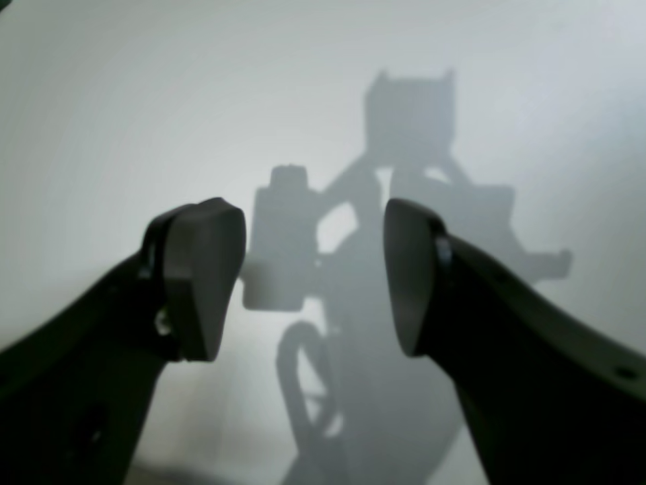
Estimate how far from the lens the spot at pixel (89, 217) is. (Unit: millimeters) The depth is 201 millimeters.
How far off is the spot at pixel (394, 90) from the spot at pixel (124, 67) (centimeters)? 14.5 centimeters
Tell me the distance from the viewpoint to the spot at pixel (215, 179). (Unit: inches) 7.8 inches.
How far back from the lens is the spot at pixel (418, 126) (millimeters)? I'd say 193 millimeters.
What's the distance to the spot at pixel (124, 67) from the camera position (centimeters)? 19.3 centimeters, roughly.
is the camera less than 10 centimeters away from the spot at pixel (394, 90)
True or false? False.
